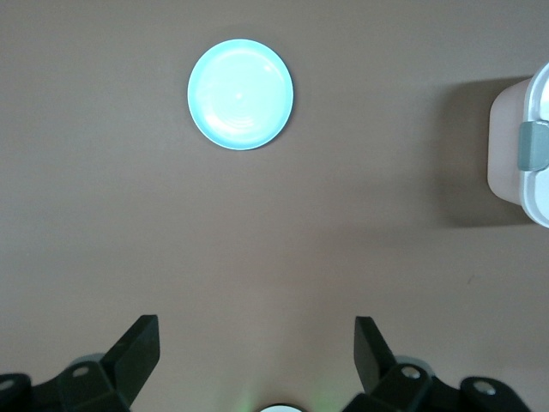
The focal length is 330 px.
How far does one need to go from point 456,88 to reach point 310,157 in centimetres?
27.7

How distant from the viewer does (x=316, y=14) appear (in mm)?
563

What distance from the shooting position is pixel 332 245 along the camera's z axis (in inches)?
24.95

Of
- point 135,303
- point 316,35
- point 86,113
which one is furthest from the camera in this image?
point 135,303

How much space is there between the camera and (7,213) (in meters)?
0.657

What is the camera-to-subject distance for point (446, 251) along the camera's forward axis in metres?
0.624

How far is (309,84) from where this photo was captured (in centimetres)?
58.4

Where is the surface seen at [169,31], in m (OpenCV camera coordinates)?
(-0.190, -0.313, 0.580)

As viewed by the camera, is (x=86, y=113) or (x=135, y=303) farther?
(x=135, y=303)

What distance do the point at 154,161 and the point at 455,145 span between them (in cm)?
55.0

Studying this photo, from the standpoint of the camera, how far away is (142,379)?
13.3 cm

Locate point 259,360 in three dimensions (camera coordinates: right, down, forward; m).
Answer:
(-0.037, 0.313, 0.685)

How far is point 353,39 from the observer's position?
0.567 m

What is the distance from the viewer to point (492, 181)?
570mm

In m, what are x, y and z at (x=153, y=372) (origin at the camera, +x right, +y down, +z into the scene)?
(-0.263, 0.346, 0.704)

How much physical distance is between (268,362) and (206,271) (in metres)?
0.230

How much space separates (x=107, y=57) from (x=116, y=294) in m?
0.455

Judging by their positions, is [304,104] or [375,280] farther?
[375,280]

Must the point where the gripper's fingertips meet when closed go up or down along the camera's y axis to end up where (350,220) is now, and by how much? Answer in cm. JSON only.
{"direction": "up", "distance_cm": 4.3}

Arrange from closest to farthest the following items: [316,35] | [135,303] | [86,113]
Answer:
[316,35] < [86,113] < [135,303]

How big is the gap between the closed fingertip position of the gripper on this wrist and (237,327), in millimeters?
545

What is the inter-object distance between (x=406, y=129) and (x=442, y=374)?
49.6 centimetres

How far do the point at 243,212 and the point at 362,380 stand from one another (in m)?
0.508

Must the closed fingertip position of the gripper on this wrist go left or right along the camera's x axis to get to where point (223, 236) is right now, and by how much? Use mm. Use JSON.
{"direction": "left", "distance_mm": 93}

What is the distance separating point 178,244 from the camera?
649 millimetres

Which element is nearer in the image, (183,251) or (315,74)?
(315,74)

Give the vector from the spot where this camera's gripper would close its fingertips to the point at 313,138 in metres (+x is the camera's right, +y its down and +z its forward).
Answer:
(0.076, -0.190, 0.436)
